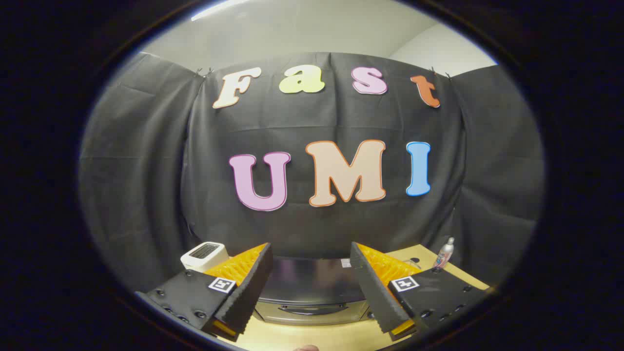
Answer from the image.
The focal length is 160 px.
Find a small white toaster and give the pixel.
(204, 254)
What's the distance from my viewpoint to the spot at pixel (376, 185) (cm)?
67
